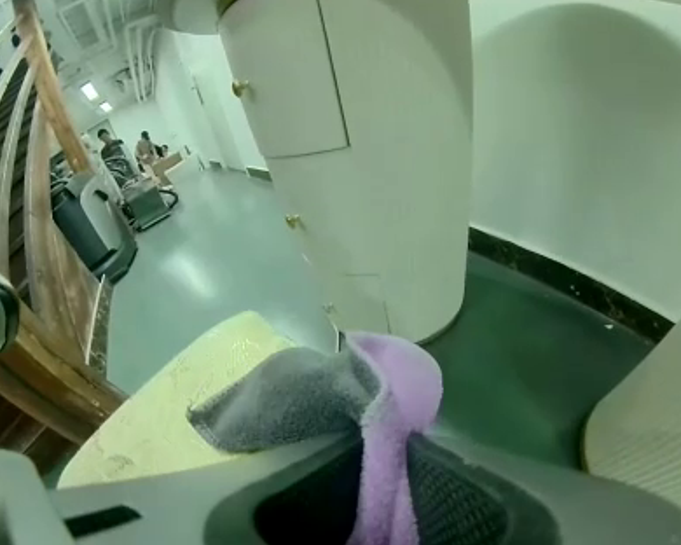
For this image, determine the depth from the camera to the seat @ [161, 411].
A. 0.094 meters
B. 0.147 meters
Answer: B. 0.147 meters
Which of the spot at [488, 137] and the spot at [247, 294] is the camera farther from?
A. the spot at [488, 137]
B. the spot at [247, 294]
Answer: B. the spot at [247, 294]
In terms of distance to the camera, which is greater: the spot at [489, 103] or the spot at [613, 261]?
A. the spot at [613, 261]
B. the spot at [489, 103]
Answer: B. the spot at [489, 103]
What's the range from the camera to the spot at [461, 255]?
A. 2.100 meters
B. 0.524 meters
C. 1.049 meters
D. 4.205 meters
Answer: B. 0.524 meters
